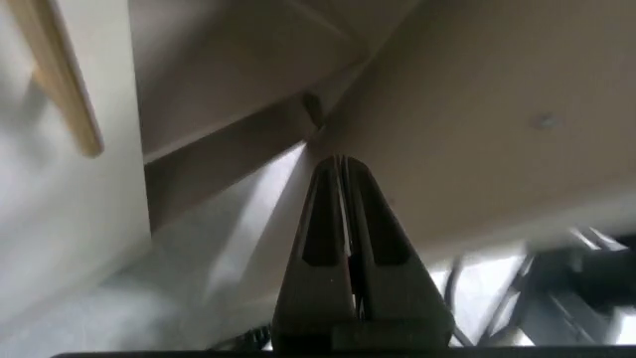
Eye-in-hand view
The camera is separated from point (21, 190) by 198 mm.
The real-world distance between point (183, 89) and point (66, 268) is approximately 241 mm.
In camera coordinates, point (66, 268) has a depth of 361 mm.
